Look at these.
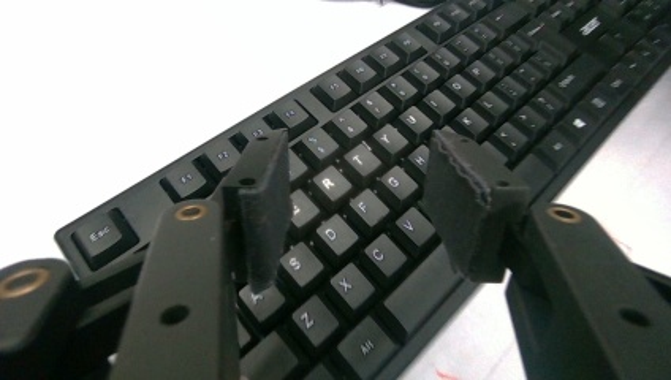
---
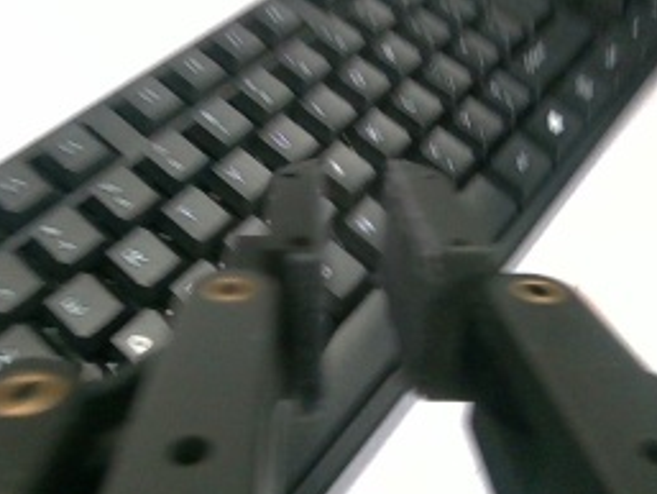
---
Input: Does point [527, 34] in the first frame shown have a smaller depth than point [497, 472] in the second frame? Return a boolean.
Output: false
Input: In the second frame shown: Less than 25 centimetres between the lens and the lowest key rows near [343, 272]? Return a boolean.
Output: true
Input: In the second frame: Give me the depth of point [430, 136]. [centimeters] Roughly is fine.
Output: 18 centimetres
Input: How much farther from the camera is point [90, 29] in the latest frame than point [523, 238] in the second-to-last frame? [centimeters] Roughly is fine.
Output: 14 centimetres
